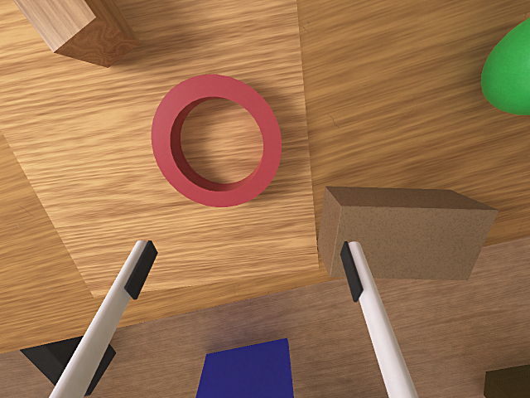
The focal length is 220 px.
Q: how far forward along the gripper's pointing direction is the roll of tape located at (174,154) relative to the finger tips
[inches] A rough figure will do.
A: about 4 in
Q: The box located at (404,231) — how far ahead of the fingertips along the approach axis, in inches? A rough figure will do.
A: about 2 in
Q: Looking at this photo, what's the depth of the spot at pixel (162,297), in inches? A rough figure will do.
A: about 11 in
